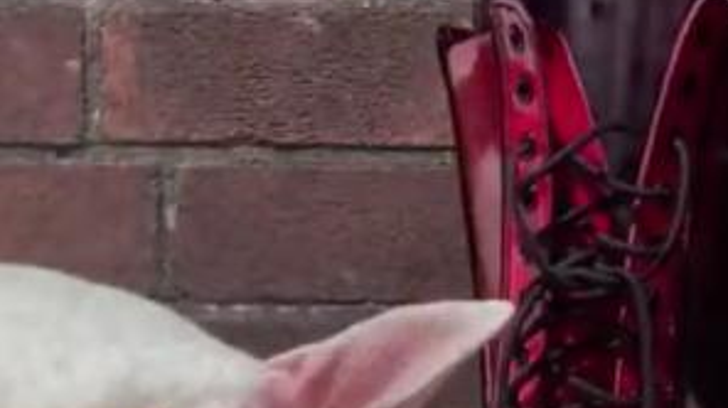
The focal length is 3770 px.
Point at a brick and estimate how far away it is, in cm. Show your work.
Position in the image: (271, 74)
Endpoints: (104, 70), (439, 79)
Size in the image = √((439 - 104)² + (79 - 70)²) = 335 px
Real size ≈ 18.3 cm
Distance from the camera = focal length × real size / size in the image = 3770 × 18.3 / 335 = 205.9 cm
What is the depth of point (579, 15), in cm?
180.4
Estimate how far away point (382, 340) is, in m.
1.542
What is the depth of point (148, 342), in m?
1.692
